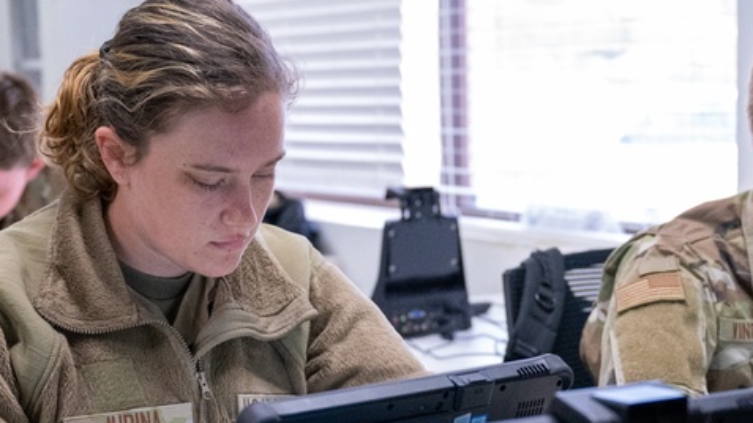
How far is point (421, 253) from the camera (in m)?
3.164
